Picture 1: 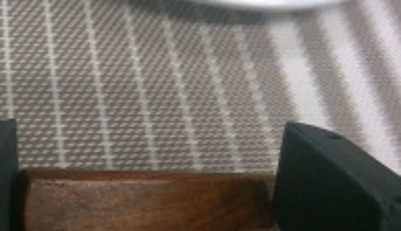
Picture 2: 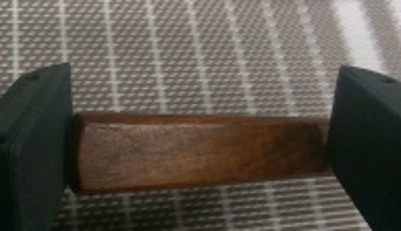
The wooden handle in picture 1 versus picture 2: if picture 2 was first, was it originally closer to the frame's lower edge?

no

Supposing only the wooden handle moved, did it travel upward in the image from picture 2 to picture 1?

no

